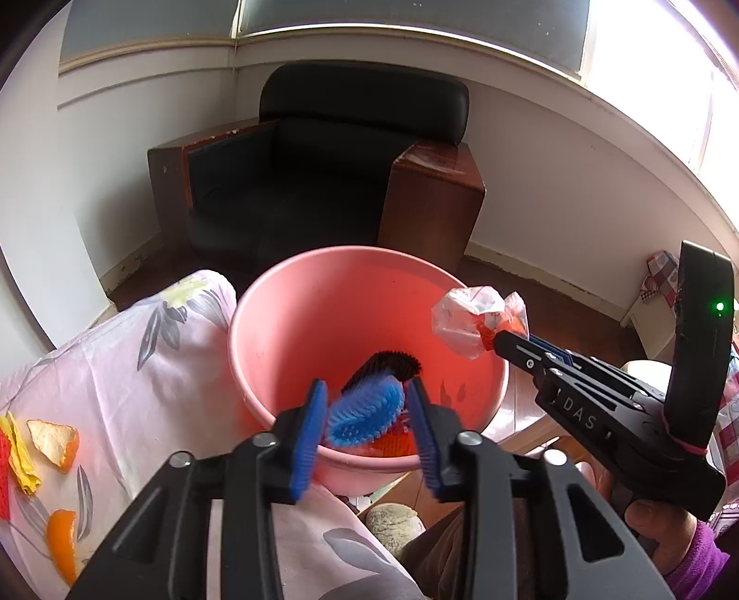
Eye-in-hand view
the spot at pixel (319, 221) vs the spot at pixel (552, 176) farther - The spot at pixel (552, 176).
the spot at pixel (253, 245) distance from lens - 633 mm.
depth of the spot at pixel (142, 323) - 209 mm.
